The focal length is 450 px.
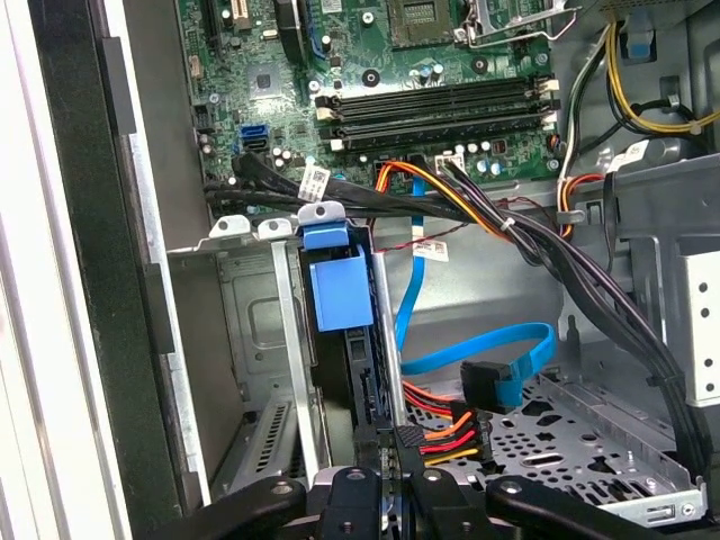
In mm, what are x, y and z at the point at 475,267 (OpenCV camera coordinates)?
(87, -6, 330)

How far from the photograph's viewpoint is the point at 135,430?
151 mm

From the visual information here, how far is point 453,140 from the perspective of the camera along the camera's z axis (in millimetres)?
298

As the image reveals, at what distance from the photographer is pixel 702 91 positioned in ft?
1.03

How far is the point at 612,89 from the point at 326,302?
0.25m

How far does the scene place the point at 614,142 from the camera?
31.8cm

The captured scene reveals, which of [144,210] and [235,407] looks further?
[235,407]

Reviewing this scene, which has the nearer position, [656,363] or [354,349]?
[354,349]

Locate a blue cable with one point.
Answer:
(486, 340)

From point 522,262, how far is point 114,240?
27.4cm

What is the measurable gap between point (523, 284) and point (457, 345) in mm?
138

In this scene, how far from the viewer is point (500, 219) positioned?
0.828 feet

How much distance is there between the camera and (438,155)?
0.976 ft

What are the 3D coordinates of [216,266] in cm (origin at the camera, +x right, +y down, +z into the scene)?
(-9.9, -0.6, 31.3)

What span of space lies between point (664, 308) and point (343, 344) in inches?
6.79

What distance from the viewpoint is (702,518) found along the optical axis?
0.17m

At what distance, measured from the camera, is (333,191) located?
0.776 ft

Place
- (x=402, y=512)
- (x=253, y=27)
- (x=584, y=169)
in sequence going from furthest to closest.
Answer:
(x=584, y=169) → (x=253, y=27) → (x=402, y=512)
